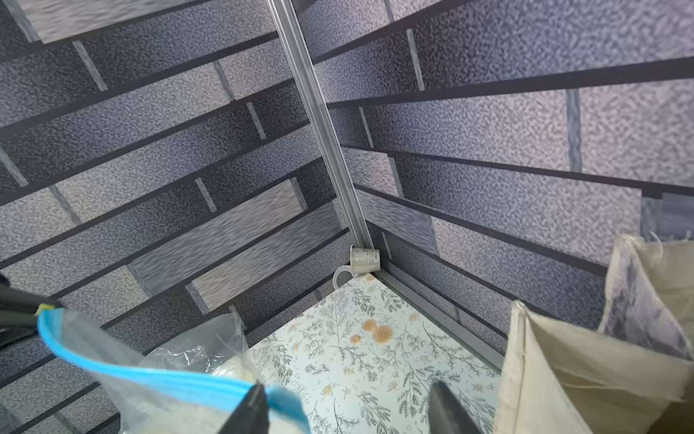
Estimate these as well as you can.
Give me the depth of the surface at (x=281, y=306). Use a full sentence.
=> The surface at (x=281, y=306) lies at roughly 79.2 centimetres from the camera.
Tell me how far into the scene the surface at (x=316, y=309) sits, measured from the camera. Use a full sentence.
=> Seen from the camera, the surface at (x=316, y=309) lies at a depth of 76.0 centimetres.
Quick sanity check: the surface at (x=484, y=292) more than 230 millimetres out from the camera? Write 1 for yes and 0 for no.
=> 1
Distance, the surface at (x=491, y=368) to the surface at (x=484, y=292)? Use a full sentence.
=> Taking depth into account, the surface at (x=491, y=368) and the surface at (x=484, y=292) are 10.7 centimetres apart.
